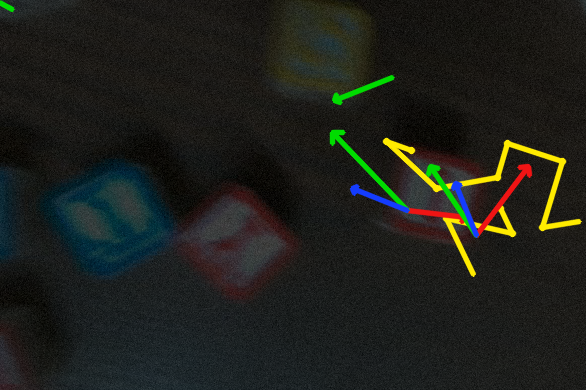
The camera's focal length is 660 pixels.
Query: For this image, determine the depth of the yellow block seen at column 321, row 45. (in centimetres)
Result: 22.7 centimeters
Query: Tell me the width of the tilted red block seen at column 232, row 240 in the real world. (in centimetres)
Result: 3.6 centimeters
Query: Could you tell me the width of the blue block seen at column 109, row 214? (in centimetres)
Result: 3.6 centimeters
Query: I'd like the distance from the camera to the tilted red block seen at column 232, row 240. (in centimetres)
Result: 22.7 centimeters
